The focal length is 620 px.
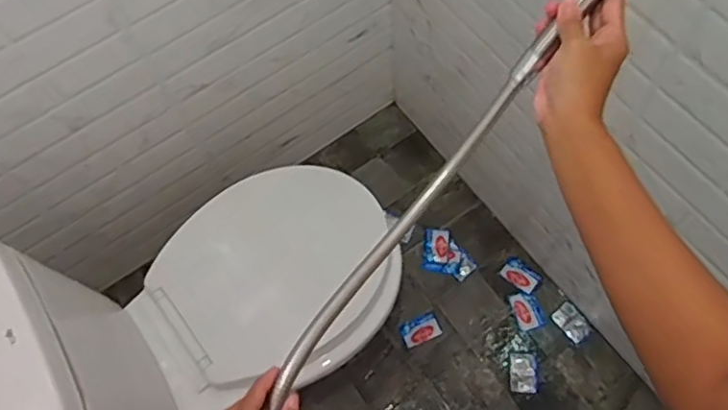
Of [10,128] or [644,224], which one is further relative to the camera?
[10,128]

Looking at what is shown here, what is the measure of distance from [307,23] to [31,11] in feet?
1.705

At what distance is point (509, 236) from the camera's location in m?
1.522

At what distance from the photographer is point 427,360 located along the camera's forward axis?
1418 millimetres

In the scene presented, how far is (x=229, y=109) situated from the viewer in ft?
4.292

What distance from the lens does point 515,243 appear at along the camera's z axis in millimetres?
1509

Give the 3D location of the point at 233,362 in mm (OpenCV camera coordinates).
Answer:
(-217, 264, 1055)

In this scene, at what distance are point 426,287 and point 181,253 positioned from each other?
0.611 meters

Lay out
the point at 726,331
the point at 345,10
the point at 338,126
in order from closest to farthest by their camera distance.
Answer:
the point at 726,331
the point at 345,10
the point at 338,126

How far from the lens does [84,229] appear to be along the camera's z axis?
4.337ft

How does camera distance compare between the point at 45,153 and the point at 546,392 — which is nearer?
the point at 45,153

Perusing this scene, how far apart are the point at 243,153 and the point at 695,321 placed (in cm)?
116.1

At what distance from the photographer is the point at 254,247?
1.140 metres

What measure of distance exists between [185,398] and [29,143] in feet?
1.637

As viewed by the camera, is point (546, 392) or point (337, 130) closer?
point (546, 392)

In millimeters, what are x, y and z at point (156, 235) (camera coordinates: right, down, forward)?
(-482, 71, 1471)

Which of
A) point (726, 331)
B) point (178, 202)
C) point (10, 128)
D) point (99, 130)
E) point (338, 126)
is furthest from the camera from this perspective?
point (338, 126)

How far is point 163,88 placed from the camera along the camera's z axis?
113.9 cm

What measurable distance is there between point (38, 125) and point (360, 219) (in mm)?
561

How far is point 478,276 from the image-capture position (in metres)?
1.486

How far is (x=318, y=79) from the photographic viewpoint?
142.9cm

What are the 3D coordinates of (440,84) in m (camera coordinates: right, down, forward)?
(0.167, -0.263, 1.352)

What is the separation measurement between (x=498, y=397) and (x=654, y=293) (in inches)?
39.98
